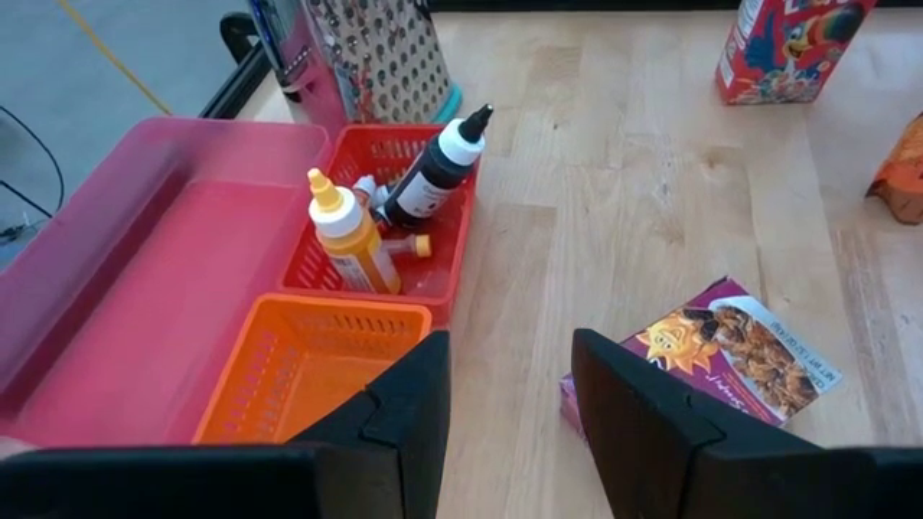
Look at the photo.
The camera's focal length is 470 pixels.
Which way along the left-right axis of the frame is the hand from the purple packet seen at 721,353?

left

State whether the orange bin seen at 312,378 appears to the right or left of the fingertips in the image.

left

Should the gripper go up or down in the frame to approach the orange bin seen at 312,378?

down

